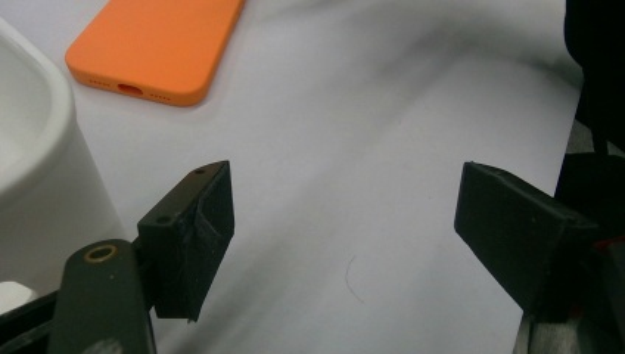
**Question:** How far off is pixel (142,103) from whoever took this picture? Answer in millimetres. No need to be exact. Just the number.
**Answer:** 176

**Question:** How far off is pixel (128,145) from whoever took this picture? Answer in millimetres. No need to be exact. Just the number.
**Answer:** 160

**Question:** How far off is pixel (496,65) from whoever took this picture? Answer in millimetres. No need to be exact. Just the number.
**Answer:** 288

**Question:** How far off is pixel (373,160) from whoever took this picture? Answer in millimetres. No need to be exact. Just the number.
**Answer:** 192

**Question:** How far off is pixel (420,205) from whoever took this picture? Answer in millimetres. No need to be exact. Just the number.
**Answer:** 181

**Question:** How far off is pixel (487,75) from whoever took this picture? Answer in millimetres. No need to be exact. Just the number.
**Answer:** 275

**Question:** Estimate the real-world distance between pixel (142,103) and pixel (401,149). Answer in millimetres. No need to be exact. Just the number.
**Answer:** 155

